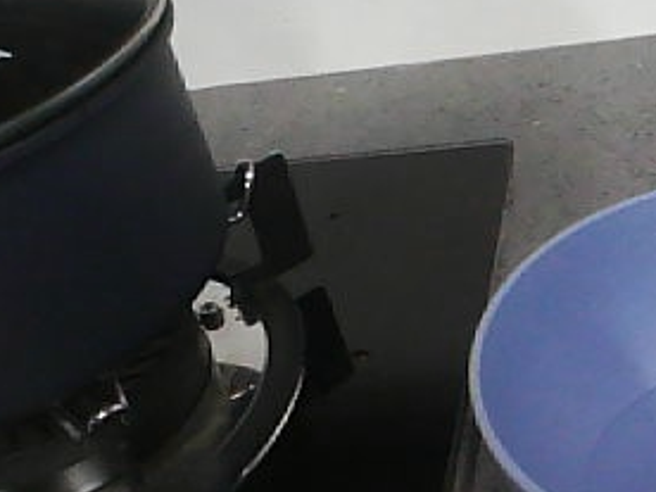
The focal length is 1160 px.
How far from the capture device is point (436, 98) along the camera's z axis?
59.6 cm

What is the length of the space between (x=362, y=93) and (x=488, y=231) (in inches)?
6.42

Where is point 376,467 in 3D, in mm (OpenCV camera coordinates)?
(16, 73, 388)

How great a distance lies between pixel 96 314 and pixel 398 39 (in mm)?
328

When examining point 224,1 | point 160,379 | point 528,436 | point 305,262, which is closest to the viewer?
point 528,436

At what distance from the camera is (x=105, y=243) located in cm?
34.0

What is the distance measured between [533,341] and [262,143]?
288mm

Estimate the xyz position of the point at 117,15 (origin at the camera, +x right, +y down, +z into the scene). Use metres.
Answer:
(-0.062, -0.069, 0.359)

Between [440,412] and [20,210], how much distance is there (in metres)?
0.159

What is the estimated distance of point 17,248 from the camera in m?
0.323

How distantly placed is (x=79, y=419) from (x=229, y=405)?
6.7 cm

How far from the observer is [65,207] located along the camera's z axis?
32.7 centimetres

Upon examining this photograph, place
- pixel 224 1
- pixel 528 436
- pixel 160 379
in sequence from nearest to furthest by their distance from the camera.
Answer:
pixel 528 436, pixel 160 379, pixel 224 1

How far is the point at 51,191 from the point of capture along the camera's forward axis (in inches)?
12.66

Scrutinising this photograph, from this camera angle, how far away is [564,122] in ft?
1.786

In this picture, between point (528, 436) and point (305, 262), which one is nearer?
point (528, 436)

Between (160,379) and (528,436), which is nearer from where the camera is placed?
(528,436)

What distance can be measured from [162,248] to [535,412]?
4.78 inches

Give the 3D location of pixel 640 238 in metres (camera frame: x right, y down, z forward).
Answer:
(0.099, -0.002, 0.360)

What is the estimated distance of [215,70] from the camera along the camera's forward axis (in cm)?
66.1

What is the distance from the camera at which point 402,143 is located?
0.565m

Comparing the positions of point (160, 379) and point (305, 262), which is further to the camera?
point (305, 262)

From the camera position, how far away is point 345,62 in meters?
0.643
